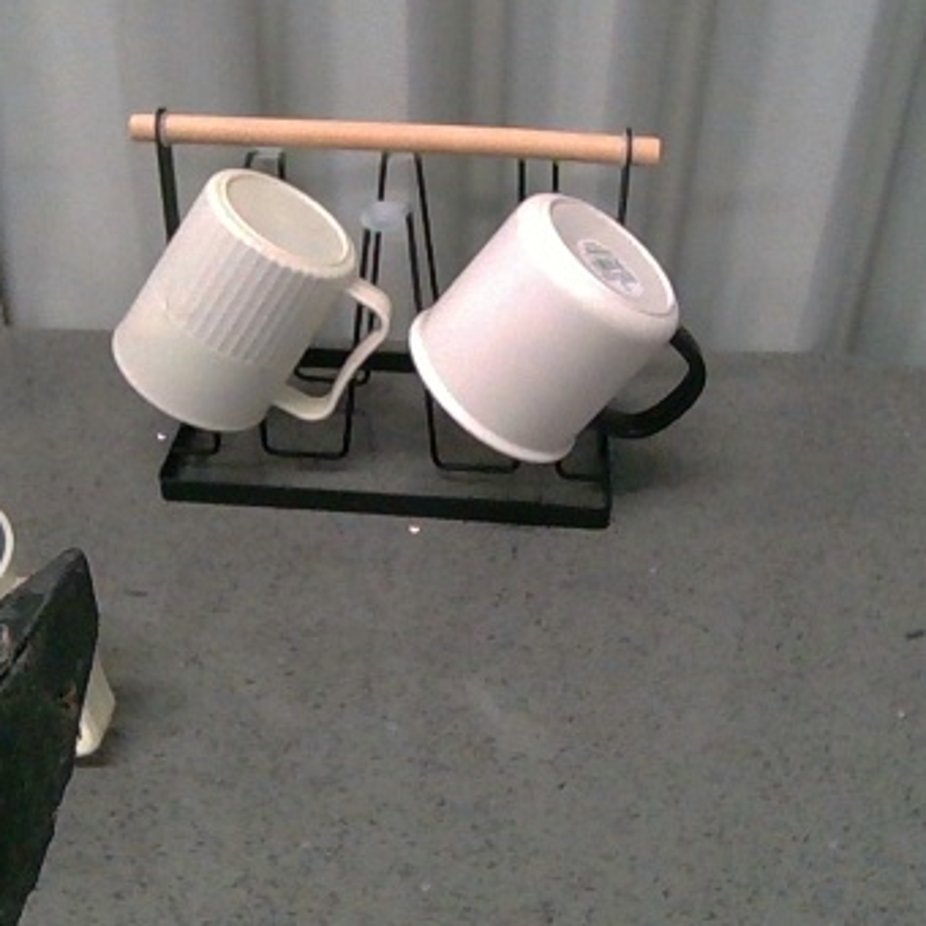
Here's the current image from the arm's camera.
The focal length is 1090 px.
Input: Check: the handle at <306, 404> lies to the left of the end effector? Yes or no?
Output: yes
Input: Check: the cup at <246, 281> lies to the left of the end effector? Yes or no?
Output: yes
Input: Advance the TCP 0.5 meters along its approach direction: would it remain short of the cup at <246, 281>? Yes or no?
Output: no
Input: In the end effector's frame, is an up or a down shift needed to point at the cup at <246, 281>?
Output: down
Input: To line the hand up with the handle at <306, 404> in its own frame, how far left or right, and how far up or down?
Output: left: 0.070 meters and down: 0.222 meters
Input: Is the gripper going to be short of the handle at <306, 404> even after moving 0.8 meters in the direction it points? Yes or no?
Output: no
